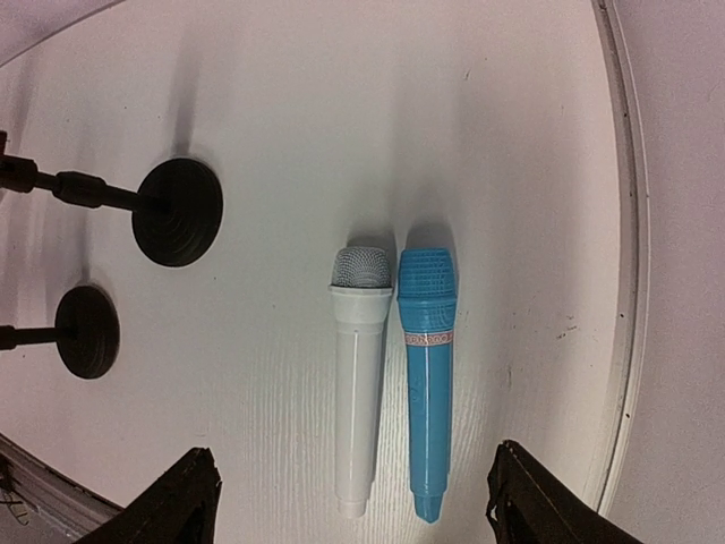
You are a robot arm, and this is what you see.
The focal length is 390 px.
Pick the nearer of the white plastic microphone @ [360, 375] and the spot at [128, 179]. Answer: The white plastic microphone @ [360, 375].
The spot at [51, 120] is how far from the camera, in centimetres? Answer: Around 42.6cm.
depth of the spot at [560, 219]
Give it in centimetres. Answer: Around 29.2cm.
For this image, determine the depth of the blue plastic microphone @ [428, 375]. Give it in centimetres. Answer: Around 27.9cm.
Compute the depth of the spot at [312, 438] in camera coordinates. Give it in centimetres. Answer: Around 33.2cm.
How far is the spot at [420, 152] from where the picture was taken, in centimetres? Answer: Around 31.7cm.
Depth to the spot at [632, 383], please. Give it in centimetres. Answer: Around 28.3cm.
Report the depth value at the spot at [580, 65]. Give it in centimetres. Answer: Around 28.6cm.
